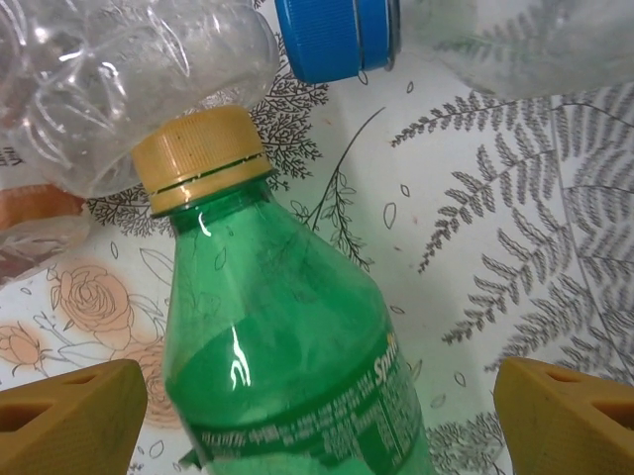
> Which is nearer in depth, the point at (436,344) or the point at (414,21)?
the point at (414,21)
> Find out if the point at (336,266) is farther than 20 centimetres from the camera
no
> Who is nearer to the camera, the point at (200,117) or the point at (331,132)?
the point at (200,117)
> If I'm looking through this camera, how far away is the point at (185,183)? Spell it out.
eight centimetres
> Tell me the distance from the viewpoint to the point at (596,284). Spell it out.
thirteen centimetres
